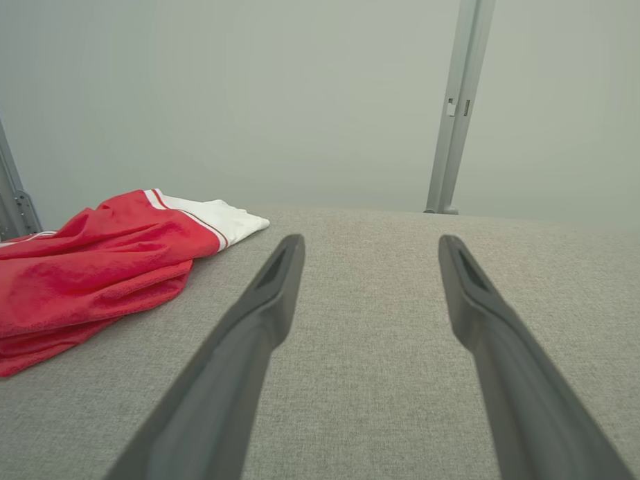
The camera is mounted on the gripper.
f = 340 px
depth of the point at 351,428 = 21.6 centimetres
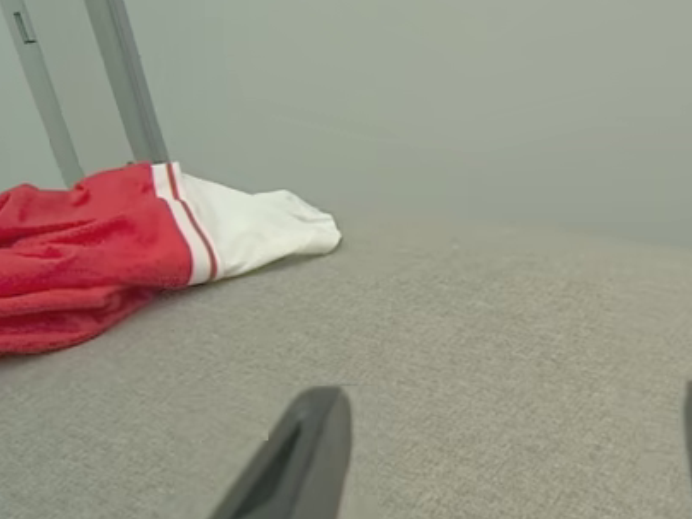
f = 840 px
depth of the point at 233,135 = 112.9 centimetres
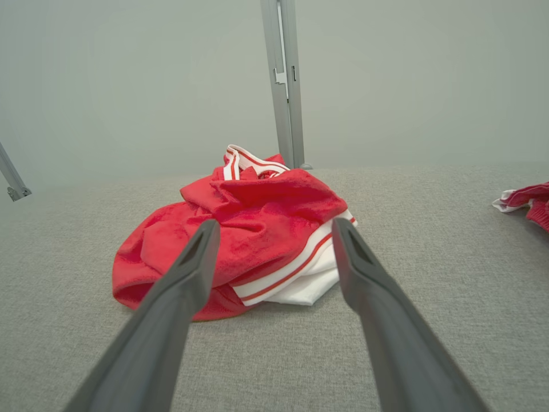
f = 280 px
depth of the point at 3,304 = 27.5 centimetres
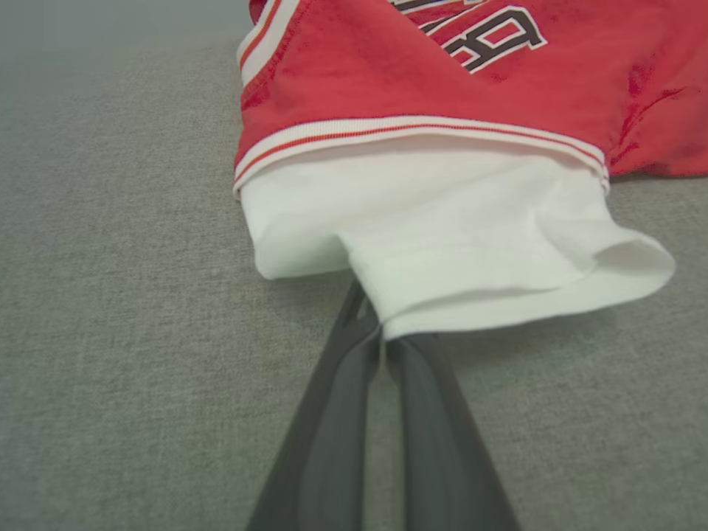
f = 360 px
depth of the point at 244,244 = 14.9 centimetres
